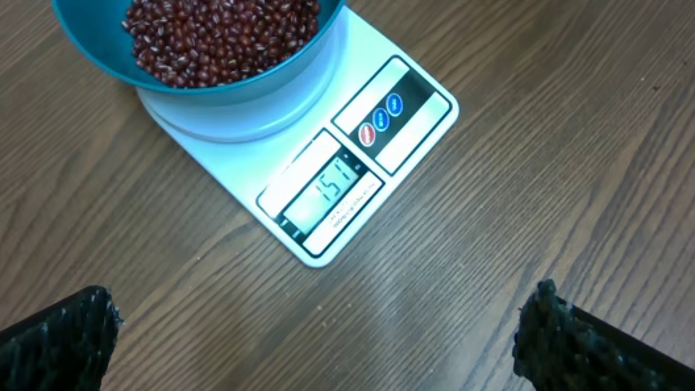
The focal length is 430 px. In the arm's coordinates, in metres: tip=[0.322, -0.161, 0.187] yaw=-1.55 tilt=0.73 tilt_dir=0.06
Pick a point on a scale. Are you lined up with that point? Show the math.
Scale: pixel (312, 150)
Where the gripper would land if lowered vertically: (332, 290)
Offset right in the picture ≈ -0.013 m
Offset up in the picture ≈ 0.089 m
Picture right, in the arm's axes = (cos(yaw), sin(yaw)) = (cos(-1.55), sin(-1.55)) = (0.021, -1.000)
Picture up, in the arm's axes = (-sin(yaw), cos(yaw)) = (1.000, 0.021)
Move = offset right * picture right + offset up * picture up = -0.013 * (0.021, -1.000) + 0.089 * (1.000, 0.021) = (0.089, 0.015) m
Target = tip + move = (0.322, -0.161) + (0.089, 0.015) = (0.411, -0.146) m
Distance to move = sqrt(0.089^2 + 0.015^2) = 0.090 m
Lined up (within 0.02 m)? 0.090 >= 0.02, so no
